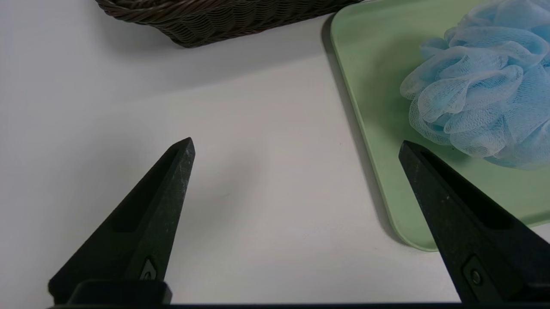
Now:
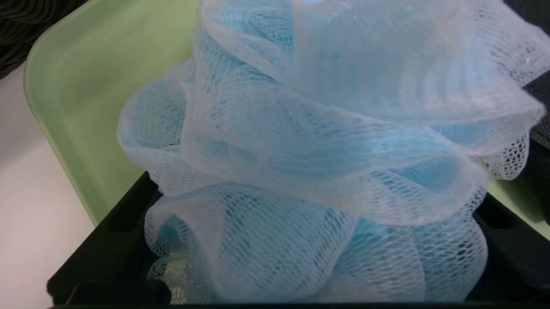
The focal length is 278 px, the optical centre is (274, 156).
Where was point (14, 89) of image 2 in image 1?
[307, 27]
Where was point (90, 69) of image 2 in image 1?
[356, 30]
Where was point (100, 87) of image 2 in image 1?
[359, 39]
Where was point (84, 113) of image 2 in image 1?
[347, 48]
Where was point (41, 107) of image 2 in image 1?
[331, 37]
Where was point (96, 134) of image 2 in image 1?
[351, 60]
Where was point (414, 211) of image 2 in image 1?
out of view
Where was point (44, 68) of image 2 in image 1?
[337, 21]
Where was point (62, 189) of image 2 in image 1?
[321, 82]
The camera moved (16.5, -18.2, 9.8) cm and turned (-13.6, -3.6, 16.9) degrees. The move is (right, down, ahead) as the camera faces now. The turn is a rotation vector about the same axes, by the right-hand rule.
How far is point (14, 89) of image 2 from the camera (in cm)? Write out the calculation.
In image 1: (307, 27)
Lens distortion: small
Without the rotation = (307, 27) rotated by (13.6, 3.6, -16.9) degrees = (275, -73)
Parallax in x = 275 - 14 = 261 px
Pixels from centre = 275 - 274 = 1 px
Depth = (focal length × move right - pixels from centre × move ahead) / parallax = (278 × 16.5 - 1 × 9.8) / 261 = (4587 - 9.8) / 261 = 4577.2 / 261 = 17.5 cm
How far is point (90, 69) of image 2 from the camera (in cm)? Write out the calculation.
In image 1: (356, 30)
Lens distortion: small
Without the rotation = (356, 30) rotated by (13.6, 3.6, -16.9) degrees = (332, -90)
Parallax in x = 332 - 90 = 242 px
Pixels from centre = 332 - 274 = 58 px
Depth = (focal length × move right - pixels from centre × move ahead) / parallax = (278 × 16.5 - 58 × 9.8) / 242 = (4587 - 568.4) / 242 = 4018.6 / 242 = 16.6 cm
